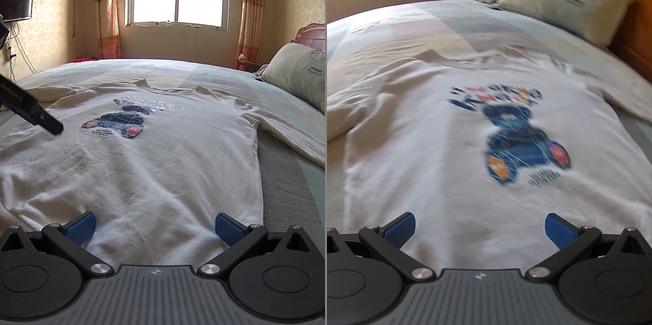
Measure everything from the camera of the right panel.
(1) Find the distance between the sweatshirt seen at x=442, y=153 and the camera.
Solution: About 0.202 meters.
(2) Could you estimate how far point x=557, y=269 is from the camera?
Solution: 0.062 meters from the camera.
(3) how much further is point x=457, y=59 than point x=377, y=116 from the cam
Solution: About 0.133 meters.
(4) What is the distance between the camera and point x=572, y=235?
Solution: Roughly 0.099 meters from the viewpoint.
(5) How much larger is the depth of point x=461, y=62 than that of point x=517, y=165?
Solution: Roughly 0.131 meters farther from the camera.
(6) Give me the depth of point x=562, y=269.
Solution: Looks like 0.063 meters.
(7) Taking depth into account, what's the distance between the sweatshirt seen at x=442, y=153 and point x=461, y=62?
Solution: Straight line: 0.227 meters.
